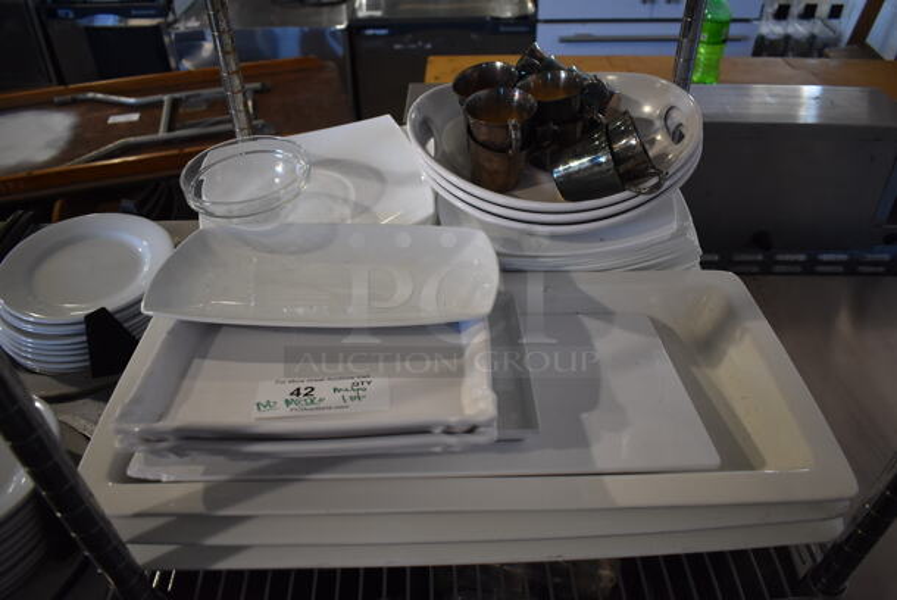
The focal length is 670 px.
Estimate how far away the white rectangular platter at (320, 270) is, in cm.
65.5
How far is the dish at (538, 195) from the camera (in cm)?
78.4
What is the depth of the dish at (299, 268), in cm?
65.5
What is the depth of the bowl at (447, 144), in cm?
78.4
